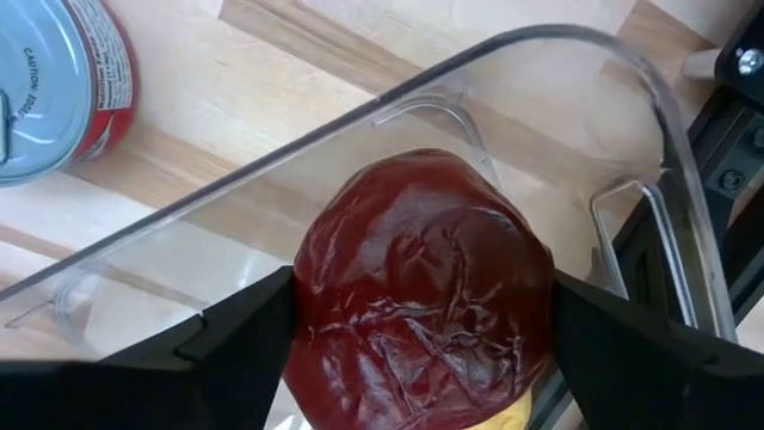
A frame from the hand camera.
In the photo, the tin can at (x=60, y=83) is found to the left of the gripper.
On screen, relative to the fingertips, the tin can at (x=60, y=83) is higher.
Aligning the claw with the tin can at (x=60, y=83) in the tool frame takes 12.3 cm to the left and 5.2 cm up.
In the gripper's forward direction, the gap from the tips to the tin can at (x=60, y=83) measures 4.5 cm.
